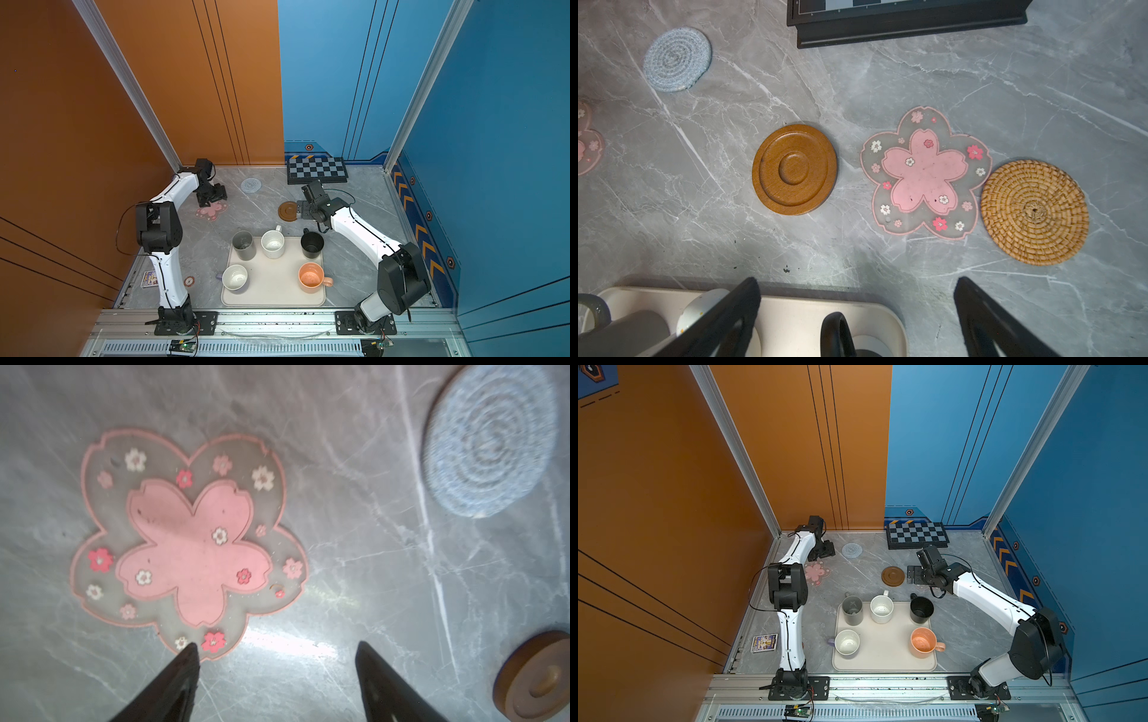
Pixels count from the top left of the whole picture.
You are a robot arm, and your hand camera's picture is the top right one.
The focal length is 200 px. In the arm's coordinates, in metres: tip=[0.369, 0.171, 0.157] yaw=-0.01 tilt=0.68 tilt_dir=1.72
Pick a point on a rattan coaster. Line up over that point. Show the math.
Rattan coaster: at (1034, 213)
Spot straight below the gripper: (869, 246)
Gap right in the picture ≈ 0.184 m
Gap up in the picture ≈ 0.034 m
Picture right, in the arm's axes = (cos(yaw), sin(yaw)) = (cos(-0.01), sin(-0.01)) = (1.000, -0.010)
Picture up, in the arm's axes = (-sin(yaw), cos(yaw)) = (0.010, 1.000)
Move = gap right * picture right + gap up * picture up = 0.184 * (1.000, -0.010) + 0.034 * (0.010, 1.000) = (0.184, 0.032) m
Goal = tip + move = (0.369, 0.171) + (0.184, 0.032) = (0.553, 0.203) m
Length of the move = sqrt(0.184^2 + 0.032^2) = 0.187 m
Lined up before the move (within 0.02 m)? 0.187 >= 0.02, so no
